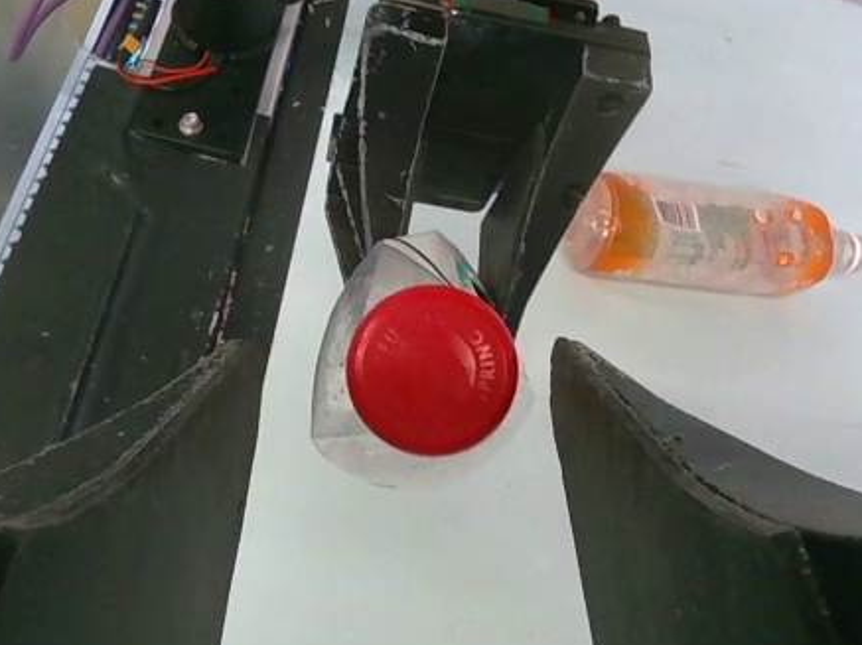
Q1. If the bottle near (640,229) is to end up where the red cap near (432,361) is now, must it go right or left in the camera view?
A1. Left

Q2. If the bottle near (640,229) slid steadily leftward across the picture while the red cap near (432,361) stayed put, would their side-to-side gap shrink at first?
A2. Yes

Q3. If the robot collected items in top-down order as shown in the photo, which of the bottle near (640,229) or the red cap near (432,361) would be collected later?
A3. The red cap

